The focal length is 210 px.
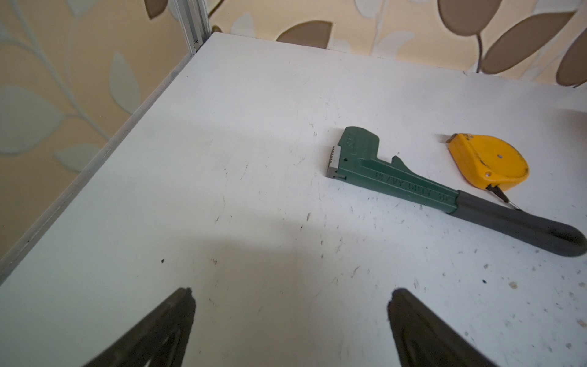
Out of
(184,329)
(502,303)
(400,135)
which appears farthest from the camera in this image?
(400,135)

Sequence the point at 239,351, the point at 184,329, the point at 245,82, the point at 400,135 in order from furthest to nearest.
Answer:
the point at 245,82, the point at 400,135, the point at 239,351, the point at 184,329

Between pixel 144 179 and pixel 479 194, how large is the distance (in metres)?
0.33

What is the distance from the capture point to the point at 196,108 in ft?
0.82

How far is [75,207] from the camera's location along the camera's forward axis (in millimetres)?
176

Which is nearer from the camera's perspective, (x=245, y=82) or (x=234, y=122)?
(x=234, y=122)

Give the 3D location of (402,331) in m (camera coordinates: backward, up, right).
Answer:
(-0.085, -0.058, 0.045)

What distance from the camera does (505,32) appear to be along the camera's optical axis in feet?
1.05

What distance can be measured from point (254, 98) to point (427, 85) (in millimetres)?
260

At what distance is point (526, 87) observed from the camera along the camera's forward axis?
325 mm

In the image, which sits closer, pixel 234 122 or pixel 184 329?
pixel 184 329

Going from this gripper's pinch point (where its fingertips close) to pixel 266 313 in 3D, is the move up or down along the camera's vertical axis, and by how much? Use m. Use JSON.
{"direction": "down", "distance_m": 0.035}

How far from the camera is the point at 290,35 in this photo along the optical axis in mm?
374

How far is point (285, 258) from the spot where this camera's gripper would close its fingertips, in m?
0.07

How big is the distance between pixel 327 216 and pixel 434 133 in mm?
181

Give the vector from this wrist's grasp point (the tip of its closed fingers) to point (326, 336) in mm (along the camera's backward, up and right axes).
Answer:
(-42, -47, 22)

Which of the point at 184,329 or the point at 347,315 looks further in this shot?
the point at 347,315

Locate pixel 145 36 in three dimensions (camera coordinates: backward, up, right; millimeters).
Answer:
(-292, 193, -211)

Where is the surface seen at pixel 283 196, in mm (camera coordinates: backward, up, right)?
(-192, -13, -9)

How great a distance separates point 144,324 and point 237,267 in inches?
3.49

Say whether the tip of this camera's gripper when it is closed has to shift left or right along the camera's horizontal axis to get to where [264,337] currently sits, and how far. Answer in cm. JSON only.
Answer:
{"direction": "left", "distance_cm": 1.9}

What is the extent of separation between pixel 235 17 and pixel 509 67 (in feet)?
1.60

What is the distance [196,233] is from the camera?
169 millimetres

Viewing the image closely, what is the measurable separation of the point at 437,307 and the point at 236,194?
0.588 feet

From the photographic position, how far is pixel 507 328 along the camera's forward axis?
14.5cm

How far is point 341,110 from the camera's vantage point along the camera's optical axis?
0.27 m

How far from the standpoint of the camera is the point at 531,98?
0.31 metres
